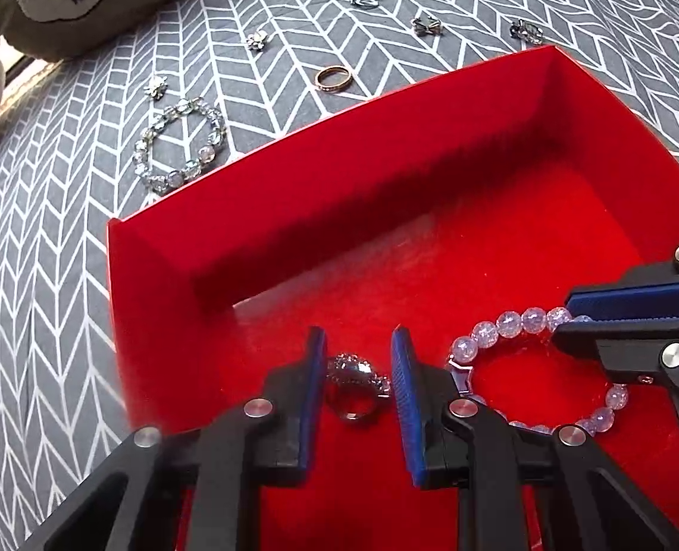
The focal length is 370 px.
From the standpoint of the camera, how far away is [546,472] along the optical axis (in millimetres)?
63

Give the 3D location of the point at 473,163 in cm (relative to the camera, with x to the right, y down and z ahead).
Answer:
(6.3, -5.2, 15.8)

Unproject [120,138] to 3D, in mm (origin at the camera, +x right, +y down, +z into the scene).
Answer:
(-162, -96, 220)

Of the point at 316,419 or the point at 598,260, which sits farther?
the point at 598,260

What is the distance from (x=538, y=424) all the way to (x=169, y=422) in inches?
4.93

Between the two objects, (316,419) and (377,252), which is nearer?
(316,419)

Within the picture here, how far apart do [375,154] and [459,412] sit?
0.102 meters

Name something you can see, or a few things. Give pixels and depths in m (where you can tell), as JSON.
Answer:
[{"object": "red tray", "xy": [211, 239], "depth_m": 0.144}, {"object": "gold ring", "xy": [334, 78]}, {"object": "silver ring", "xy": [354, 391]}, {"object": "bedspread", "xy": [27, 269]}]

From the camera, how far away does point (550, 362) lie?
121 mm

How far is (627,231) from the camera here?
130 mm

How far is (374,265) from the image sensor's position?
149mm

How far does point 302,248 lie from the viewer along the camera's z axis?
6.18 inches

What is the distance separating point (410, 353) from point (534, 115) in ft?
0.444

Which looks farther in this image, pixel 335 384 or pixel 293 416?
pixel 335 384

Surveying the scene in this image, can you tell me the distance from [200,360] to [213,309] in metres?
0.025

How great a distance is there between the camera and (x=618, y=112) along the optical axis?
0.345 feet

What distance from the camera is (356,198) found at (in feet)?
0.511

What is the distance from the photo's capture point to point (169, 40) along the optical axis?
0.878 feet
